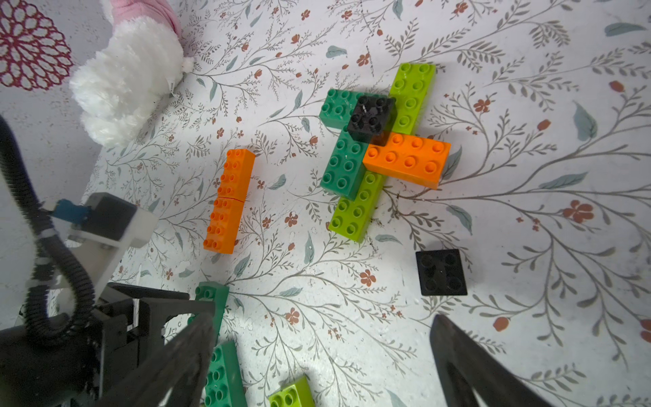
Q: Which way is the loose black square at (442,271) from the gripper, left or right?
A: right
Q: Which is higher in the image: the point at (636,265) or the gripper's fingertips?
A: the point at (636,265)
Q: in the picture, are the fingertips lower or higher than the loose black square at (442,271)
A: lower
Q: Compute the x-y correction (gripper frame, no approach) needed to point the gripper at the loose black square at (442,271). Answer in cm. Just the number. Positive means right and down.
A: [9.1, 3.7]
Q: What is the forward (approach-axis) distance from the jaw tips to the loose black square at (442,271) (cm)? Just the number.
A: 7.2
